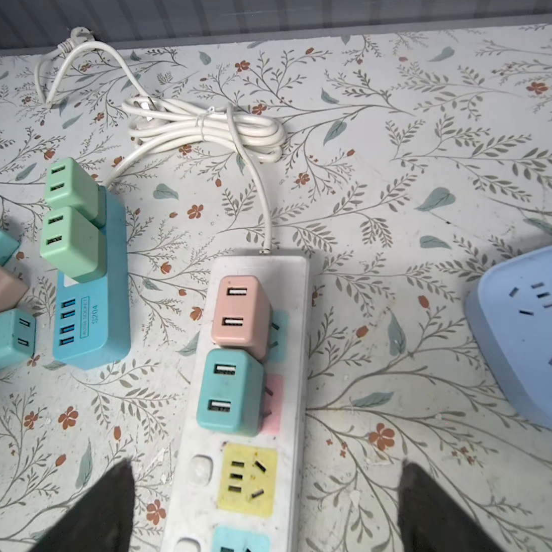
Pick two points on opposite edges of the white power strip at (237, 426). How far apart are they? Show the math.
Real size ≈ 7.9 cm
Edges: (184, 423), (303, 431)
Apparent size = sqrt((303 - 184)^2 + (431 - 423)^2) = 119 px
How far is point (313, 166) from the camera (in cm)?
32.3
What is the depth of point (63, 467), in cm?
26.2
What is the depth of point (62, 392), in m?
0.29
